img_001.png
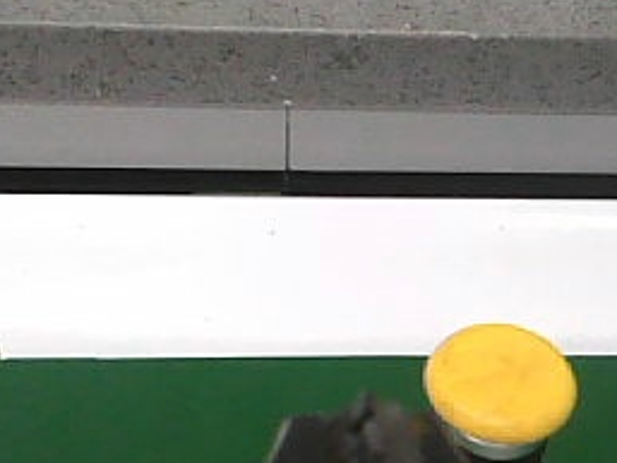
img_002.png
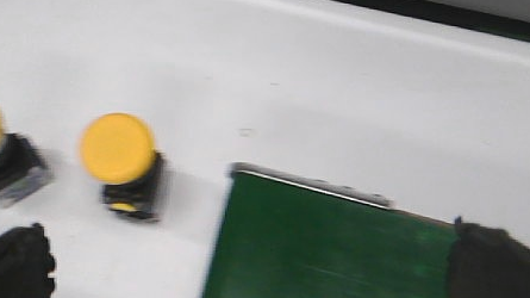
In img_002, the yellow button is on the left.
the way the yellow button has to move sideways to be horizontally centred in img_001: left.
